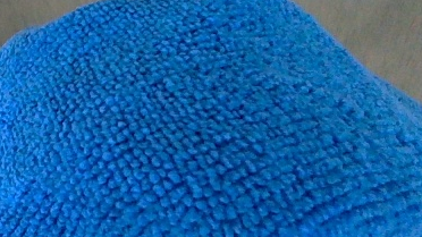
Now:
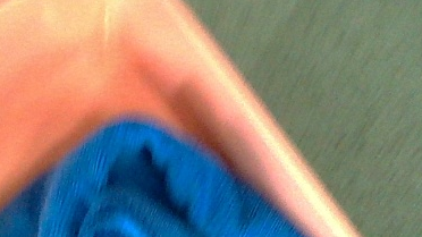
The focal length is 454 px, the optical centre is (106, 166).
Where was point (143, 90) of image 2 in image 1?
hidden
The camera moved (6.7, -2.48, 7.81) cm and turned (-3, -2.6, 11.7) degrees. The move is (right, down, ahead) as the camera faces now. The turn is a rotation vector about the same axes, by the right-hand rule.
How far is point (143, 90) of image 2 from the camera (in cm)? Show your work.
Match in image 1: hidden, so can't triangulate
Depth by eye ≈ 31.5 cm
